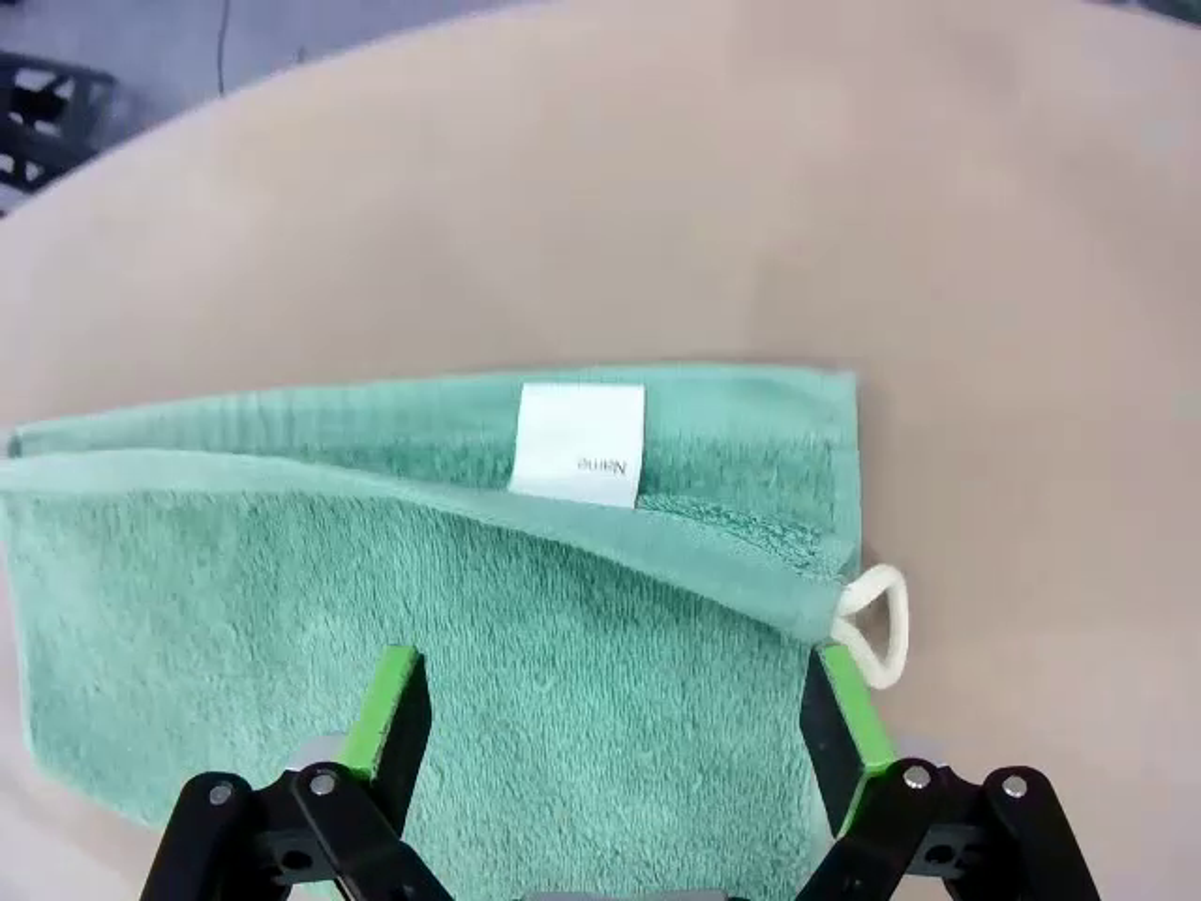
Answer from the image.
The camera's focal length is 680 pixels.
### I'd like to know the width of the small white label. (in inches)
1.3 inches

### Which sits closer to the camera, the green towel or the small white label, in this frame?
The small white label

